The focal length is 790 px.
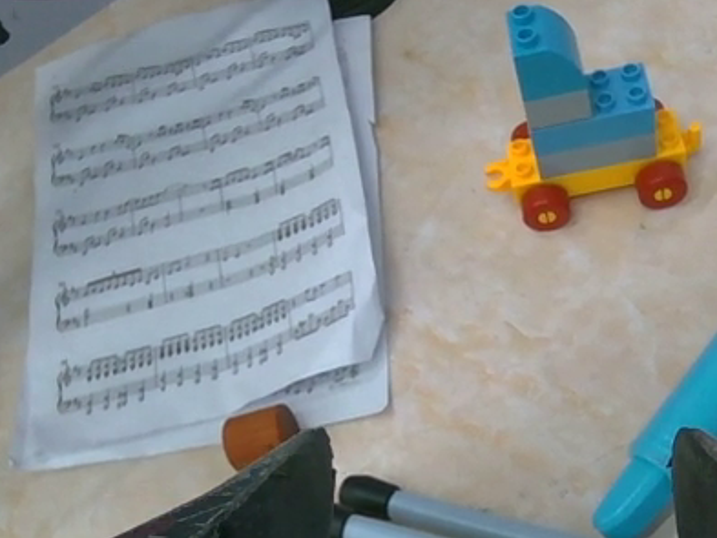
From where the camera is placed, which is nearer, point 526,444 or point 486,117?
point 526,444

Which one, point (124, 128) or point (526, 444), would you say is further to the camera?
point (124, 128)

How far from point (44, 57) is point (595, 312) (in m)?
0.479

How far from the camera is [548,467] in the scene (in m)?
0.365

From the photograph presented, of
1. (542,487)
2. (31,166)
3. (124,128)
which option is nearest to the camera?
(542,487)

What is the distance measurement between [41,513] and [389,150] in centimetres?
28.3

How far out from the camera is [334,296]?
17.26 inches

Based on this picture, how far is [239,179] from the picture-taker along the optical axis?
0.519 meters

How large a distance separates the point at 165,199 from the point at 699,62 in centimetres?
34.0

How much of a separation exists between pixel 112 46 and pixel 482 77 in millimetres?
259

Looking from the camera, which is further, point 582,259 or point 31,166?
point 31,166

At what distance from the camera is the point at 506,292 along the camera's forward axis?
424 mm

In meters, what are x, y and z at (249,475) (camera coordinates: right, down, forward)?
(-0.016, 0.031, 0.120)

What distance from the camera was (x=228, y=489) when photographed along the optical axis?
11.3 centimetres

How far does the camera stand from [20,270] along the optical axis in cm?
55.5

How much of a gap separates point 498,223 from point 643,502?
0.189 m

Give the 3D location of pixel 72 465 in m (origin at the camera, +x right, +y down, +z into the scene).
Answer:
(-0.151, 0.107, 0.455)

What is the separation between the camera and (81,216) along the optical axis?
534 millimetres

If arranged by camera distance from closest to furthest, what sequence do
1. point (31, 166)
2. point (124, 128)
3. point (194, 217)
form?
point (194, 217)
point (124, 128)
point (31, 166)

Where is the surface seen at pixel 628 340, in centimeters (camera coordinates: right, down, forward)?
(13.7, 3.6, 38.4)

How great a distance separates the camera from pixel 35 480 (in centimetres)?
46.2

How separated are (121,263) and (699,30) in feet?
1.256

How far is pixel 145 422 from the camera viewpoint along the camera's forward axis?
452 millimetres
